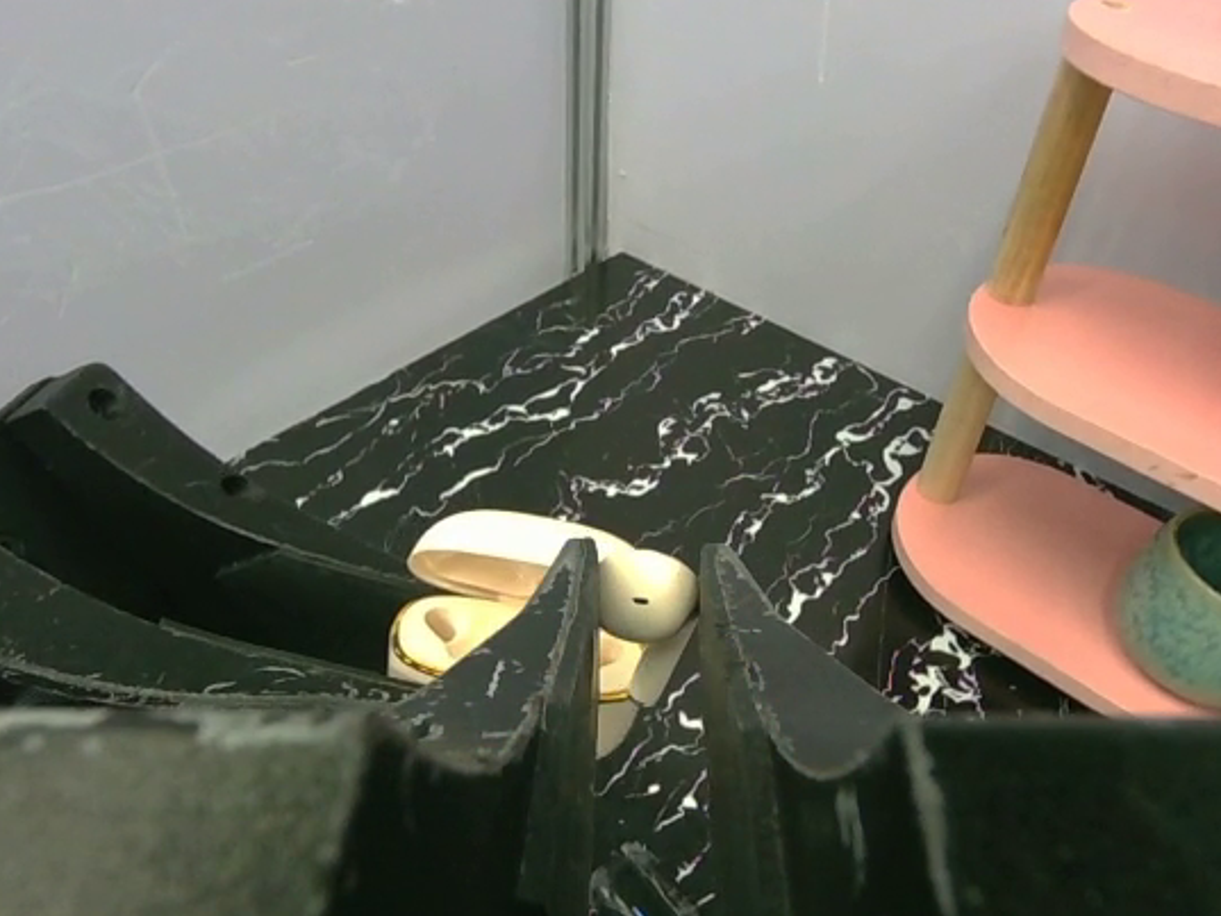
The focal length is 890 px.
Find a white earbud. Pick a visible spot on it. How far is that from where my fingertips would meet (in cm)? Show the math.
Where the fingertips would meet: at (650, 564), depth: about 14.9 cm
White earbud: at (649, 587), depth: about 13.8 cm
Ahead = object depth - fingertip depth = 13.8 - 14.9 = -1.1 cm
Right of the fingertips: about 0.0 cm
Down from the fingertips: about 0.2 cm
Total distance = sqrt(ahead^2 + right^2 + down^2) = sqrt((-1.1)^2 + 0.0^2 + 0.2^2) = 1.1 cm
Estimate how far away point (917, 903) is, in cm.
3.5
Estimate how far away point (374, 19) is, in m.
0.645
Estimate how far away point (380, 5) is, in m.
0.643
